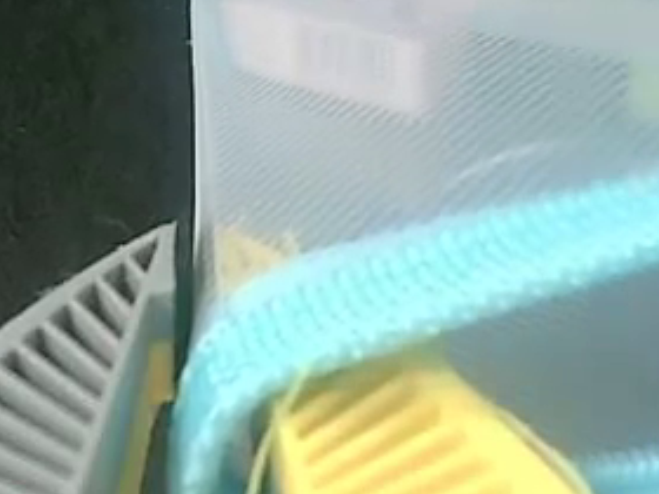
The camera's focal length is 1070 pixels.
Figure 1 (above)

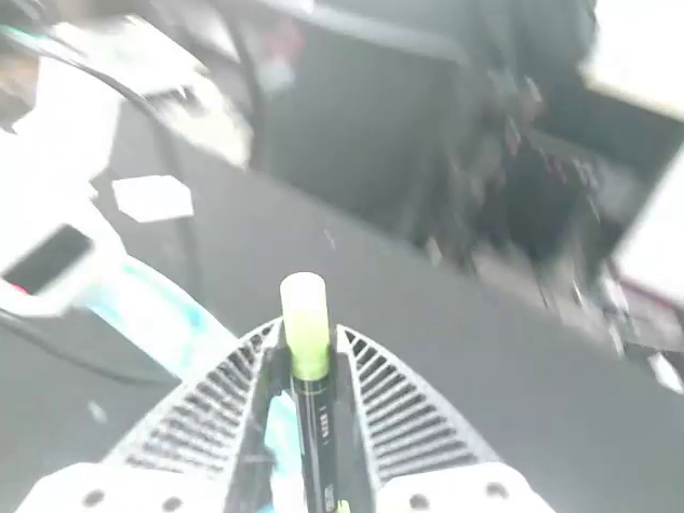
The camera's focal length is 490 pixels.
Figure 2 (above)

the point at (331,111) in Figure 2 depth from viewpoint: 846 millimetres
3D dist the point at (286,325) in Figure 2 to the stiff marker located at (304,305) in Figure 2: 8 millimetres
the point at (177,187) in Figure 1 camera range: 295 millimetres
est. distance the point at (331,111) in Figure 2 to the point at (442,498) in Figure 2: 824 millimetres
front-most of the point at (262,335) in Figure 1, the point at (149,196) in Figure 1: The point at (262,335) in Figure 1
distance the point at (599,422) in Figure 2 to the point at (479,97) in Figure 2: 564 millimetres
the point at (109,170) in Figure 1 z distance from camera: 295 millimetres
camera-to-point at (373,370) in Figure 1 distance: 107 millimetres
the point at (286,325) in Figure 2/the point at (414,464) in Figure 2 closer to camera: The point at (414,464) in Figure 2
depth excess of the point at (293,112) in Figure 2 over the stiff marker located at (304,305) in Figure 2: 764 millimetres
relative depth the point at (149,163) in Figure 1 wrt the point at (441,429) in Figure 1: 196 millimetres
